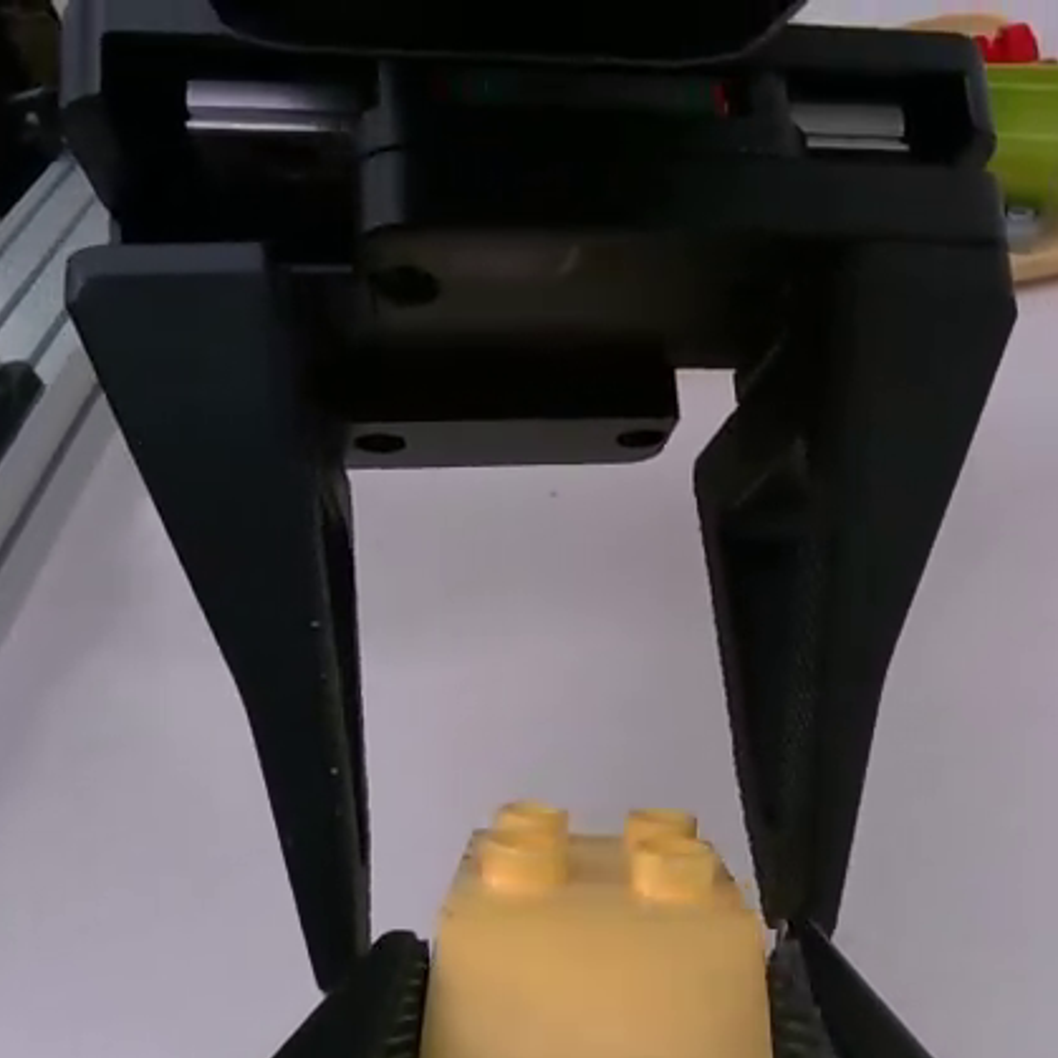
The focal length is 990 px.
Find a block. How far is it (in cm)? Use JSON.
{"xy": [597, 998], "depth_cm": 8.7}
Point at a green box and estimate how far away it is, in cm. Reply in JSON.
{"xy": [1056, 114], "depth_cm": 40.6}
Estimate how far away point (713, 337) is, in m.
0.122
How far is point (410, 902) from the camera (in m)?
0.266
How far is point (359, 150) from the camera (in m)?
0.098
